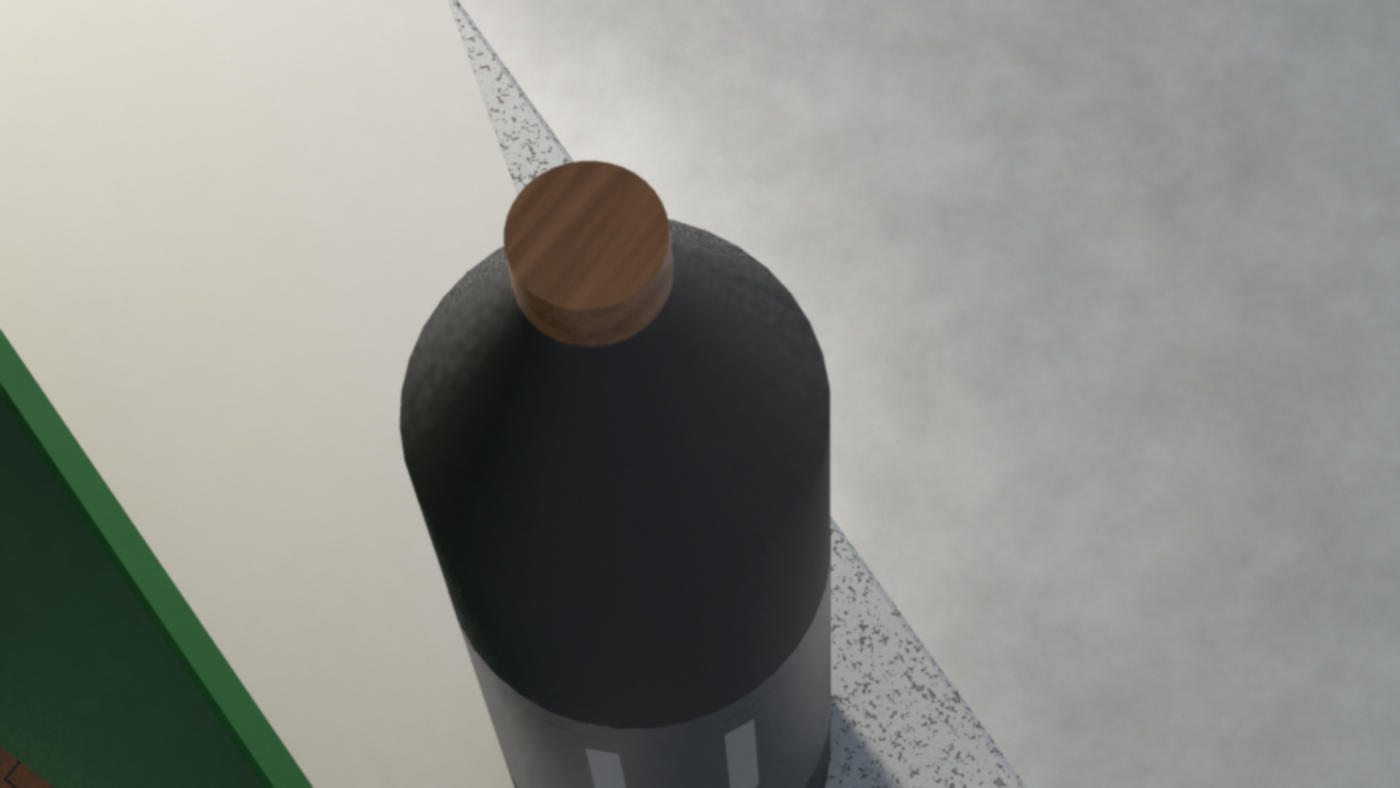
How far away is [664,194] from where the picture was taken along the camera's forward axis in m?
1.868

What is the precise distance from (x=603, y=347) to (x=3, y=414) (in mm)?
369

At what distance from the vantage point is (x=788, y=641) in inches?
26.39

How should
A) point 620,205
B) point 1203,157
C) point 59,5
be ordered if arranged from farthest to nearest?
point 1203,157, point 59,5, point 620,205

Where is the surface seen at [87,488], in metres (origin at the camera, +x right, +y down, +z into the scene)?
(-0.149, 0.023, 0.740)

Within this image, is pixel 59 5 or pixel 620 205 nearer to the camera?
pixel 620 205

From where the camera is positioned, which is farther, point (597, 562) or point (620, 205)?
point (597, 562)

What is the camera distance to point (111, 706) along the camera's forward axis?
84.1cm

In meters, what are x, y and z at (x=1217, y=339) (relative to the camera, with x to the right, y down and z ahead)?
(0.308, -0.032, 1.814)

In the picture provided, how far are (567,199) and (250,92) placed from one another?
38.9 centimetres

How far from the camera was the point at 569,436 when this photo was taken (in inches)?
22.69

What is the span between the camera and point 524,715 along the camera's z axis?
2.275ft

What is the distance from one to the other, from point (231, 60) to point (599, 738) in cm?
32.3

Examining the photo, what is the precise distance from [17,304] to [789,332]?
1.173ft

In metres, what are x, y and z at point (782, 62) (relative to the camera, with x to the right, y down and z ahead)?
(0.051, -0.206, 1.901)

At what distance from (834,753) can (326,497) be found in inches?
6.39

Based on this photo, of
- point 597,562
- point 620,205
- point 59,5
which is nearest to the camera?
point 620,205

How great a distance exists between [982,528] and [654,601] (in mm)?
1183

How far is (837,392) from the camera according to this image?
1810 millimetres

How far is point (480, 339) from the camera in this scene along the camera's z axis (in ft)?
1.920

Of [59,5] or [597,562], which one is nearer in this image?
[597,562]

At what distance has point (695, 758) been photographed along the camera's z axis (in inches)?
27.58

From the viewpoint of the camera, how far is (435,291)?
89.1 cm
